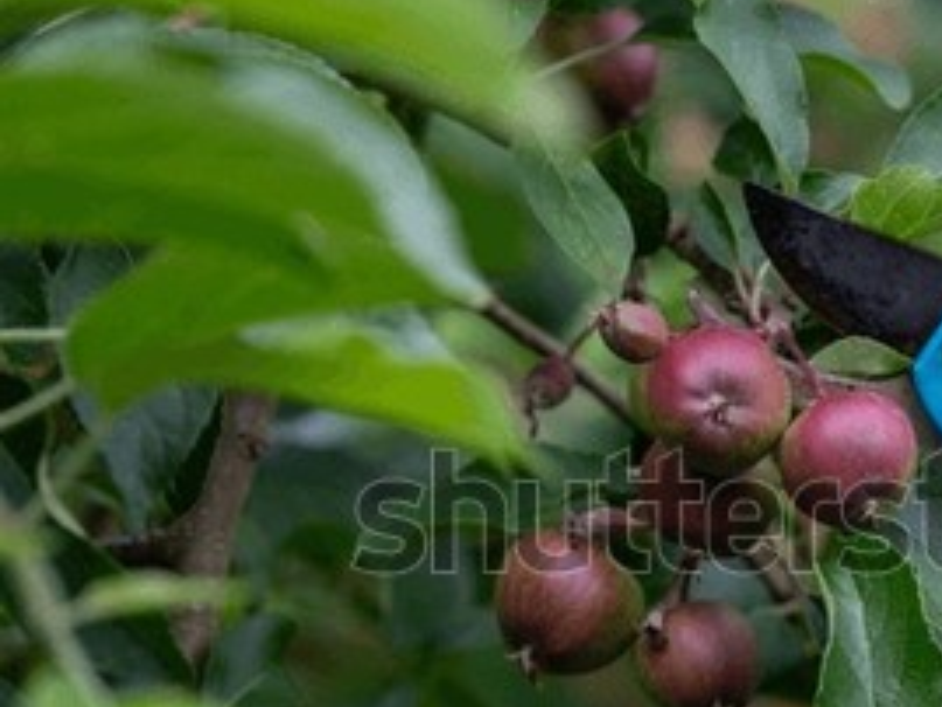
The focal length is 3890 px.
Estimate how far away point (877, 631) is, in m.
0.861
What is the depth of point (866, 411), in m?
0.871
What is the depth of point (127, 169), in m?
0.657
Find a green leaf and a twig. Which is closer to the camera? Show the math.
Green leaf: at (316, 372), depth: about 68.4 cm
Twig: at (218, 512), depth: about 95.2 cm
Depths: 68.4 < 95.2
Answer: green leaf
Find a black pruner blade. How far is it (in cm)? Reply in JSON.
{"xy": [856, 271], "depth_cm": 91.3}
